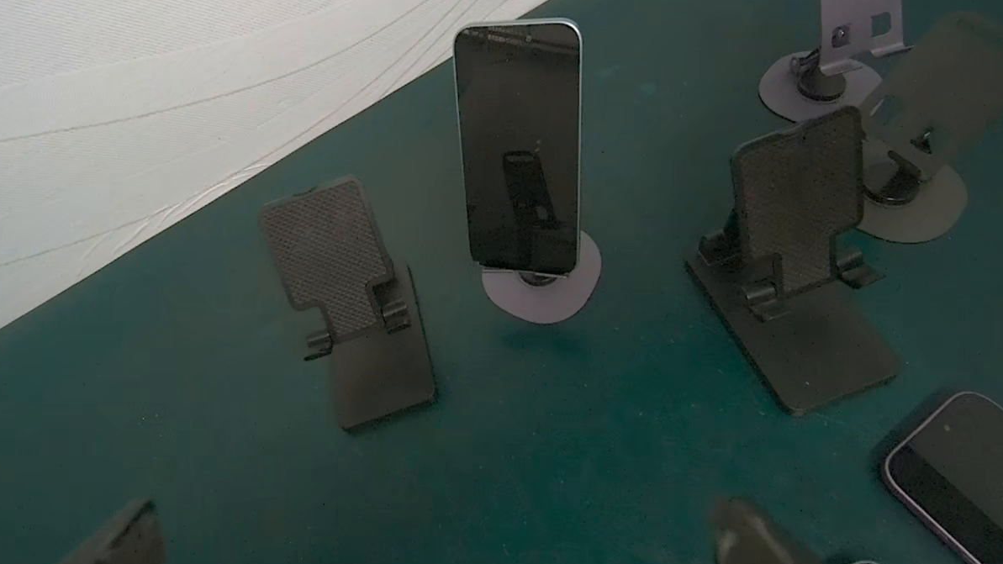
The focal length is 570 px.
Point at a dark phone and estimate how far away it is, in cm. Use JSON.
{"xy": [515, 60], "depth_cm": 30.6}
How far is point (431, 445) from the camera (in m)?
0.362
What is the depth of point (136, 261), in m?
0.533
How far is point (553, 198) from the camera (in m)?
0.334
